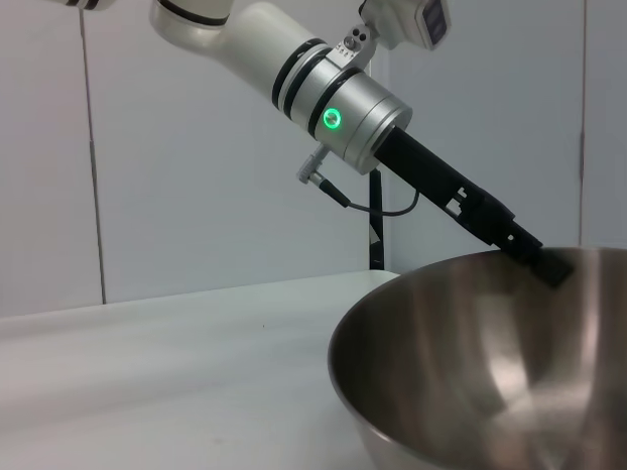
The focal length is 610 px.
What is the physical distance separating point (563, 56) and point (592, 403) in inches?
16.34

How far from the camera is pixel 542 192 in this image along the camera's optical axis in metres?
0.707

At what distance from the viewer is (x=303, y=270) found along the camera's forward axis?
3.279 ft

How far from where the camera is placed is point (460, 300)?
42.6 cm

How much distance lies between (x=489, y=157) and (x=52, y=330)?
57.2 centimetres

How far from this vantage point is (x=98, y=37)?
2.618 ft

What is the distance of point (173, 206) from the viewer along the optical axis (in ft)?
2.870

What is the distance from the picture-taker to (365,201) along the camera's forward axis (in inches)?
41.21

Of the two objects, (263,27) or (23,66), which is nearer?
(263,27)

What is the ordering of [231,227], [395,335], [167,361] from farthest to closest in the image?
1. [231,227]
2. [167,361]
3. [395,335]

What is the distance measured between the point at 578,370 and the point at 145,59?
671 mm

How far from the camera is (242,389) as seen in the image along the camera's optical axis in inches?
20.43

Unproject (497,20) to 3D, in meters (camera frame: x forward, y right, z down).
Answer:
(0.752, 0.225, -0.263)

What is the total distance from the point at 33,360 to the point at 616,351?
20.42 inches

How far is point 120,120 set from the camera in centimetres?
82.3

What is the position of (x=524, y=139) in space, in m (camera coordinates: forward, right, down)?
(0.727, 0.251, -0.113)

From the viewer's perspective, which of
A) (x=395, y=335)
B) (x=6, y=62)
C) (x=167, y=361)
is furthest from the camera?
(x=6, y=62)

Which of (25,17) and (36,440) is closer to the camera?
(36,440)

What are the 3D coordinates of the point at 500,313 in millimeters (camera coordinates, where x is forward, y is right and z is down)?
(426, 131, 55)

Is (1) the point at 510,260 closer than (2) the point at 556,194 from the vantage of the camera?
Yes

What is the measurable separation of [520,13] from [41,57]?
22.90 inches

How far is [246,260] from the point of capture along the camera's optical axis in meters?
0.944

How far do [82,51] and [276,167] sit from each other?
313 mm
